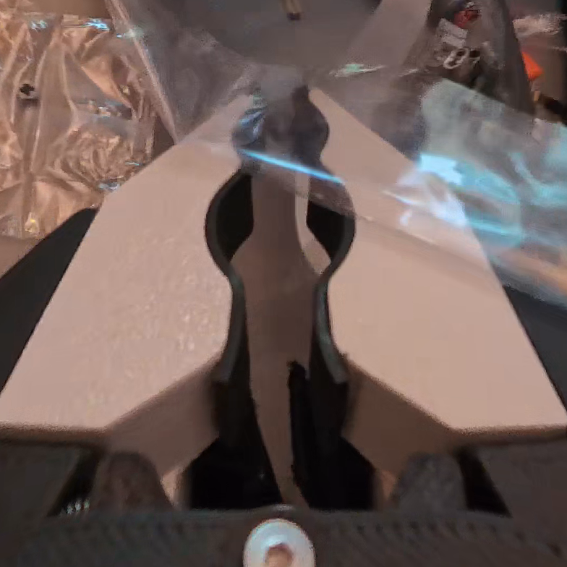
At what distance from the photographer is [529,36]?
310 mm

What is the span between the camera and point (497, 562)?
0.055 m

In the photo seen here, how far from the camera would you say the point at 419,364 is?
0.241 feet

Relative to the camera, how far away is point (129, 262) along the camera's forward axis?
85mm

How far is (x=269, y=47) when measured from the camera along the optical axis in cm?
23.5

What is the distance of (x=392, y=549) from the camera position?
5.6 centimetres

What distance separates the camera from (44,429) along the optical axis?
0.224ft

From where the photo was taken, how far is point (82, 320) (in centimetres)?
7.8
